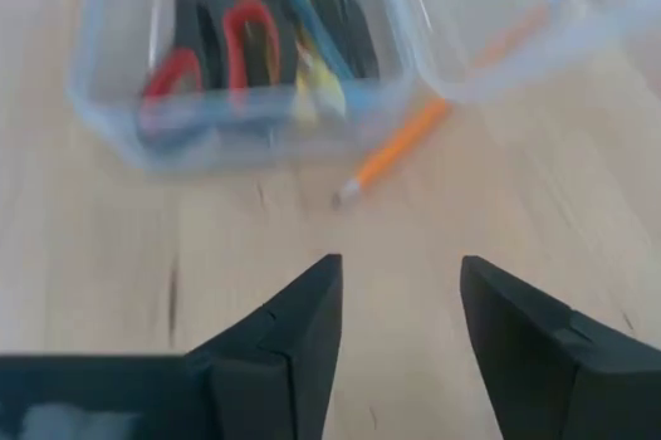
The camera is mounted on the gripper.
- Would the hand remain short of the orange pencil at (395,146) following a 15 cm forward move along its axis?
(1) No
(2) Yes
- 1
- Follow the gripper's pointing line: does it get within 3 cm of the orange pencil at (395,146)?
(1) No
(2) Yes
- 2
